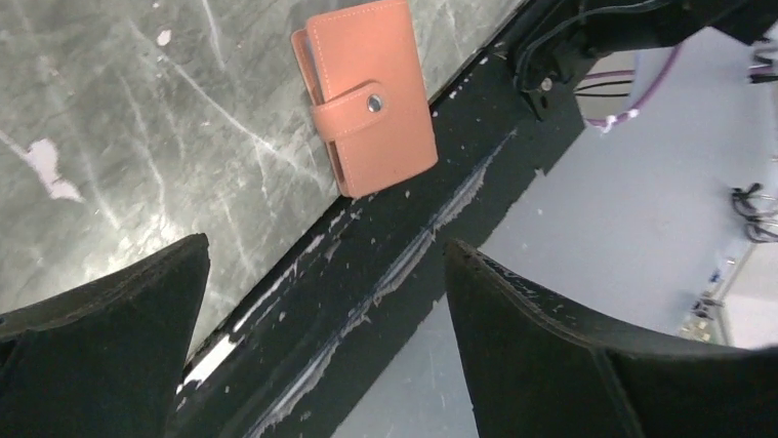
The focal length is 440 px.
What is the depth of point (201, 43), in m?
0.23
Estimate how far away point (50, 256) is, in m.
0.21
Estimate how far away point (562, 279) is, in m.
0.42
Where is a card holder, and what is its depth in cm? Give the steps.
Location: (357, 55)
Edge pixels: (346, 9), (390, 186)
Apparent size = √((390 - 346)² + (186 - 9)²) = 182 px
Real size ≈ 10.4 cm
Distance = focal length · real size / apparent size = 440 · 10.4 / 182 = 25.1 cm
